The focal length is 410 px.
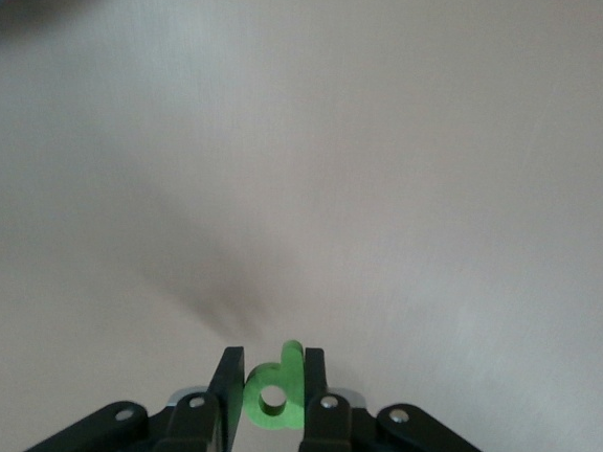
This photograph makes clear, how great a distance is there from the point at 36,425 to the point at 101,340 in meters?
0.057

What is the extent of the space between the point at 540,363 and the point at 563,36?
0.559 ft

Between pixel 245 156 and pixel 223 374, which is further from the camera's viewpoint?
pixel 245 156

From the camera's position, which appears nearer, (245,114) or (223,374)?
(223,374)

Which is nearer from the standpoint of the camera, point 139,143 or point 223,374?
point 223,374

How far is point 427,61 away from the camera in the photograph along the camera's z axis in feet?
0.670

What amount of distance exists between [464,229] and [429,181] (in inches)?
1.22

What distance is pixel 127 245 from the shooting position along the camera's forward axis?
204 mm

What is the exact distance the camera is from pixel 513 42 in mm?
205

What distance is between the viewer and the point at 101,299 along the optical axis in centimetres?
20.5

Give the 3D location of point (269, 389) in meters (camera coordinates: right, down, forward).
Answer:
(-0.014, 0.069, 0.170)

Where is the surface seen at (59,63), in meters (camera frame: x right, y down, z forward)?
(-0.118, -0.079, 0.197)

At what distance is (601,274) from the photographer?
0.214 metres

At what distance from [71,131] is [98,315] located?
0.093 m

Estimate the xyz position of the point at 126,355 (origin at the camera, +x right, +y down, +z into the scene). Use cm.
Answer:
(-9.1, 6.7, 20.7)

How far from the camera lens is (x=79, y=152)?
0.200 meters

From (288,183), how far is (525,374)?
0.163 metres

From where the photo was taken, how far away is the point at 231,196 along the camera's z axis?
0.670 feet

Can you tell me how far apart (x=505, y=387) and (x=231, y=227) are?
0.555ft

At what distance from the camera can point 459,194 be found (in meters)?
0.209

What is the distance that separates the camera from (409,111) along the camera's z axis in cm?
20.5
